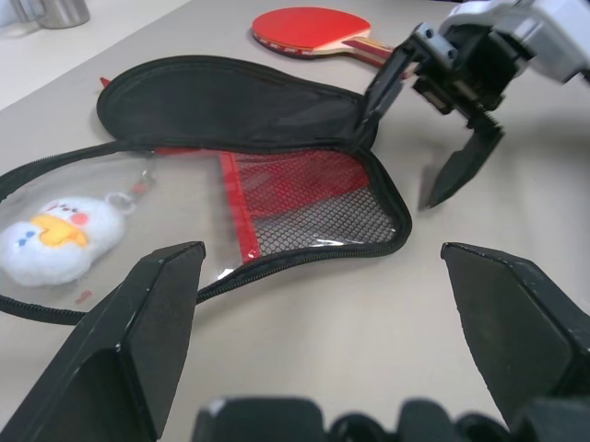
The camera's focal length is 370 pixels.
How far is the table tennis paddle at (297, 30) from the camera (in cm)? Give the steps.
Physical size ≈ 16.5 cm
Endpoints: (251, 26), (369, 38)
Apparent size = √((369 − 251)² + (38 − 26)²) = 119 px
Depth = focal length × physical size / apparent size = 370 × 16.5 / 119 = 51.3 cm
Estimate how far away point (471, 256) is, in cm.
9.0
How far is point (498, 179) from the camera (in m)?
0.292
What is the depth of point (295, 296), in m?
0.219
